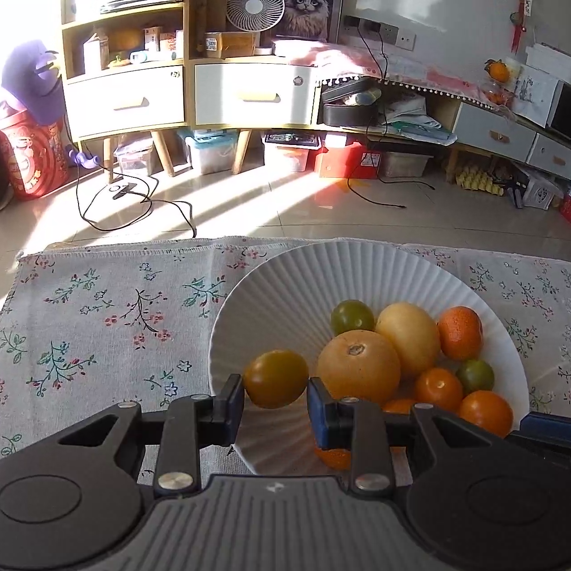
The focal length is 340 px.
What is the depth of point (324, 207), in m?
0.983
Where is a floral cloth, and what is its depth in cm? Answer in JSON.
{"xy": [106, 323], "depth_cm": 22.8}
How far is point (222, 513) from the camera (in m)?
0.052
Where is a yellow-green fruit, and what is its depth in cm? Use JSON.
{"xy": [277, 378], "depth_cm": 14.4}
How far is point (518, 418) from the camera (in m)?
0.162
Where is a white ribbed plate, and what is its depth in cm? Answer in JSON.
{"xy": [286, 287], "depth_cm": 23.2}
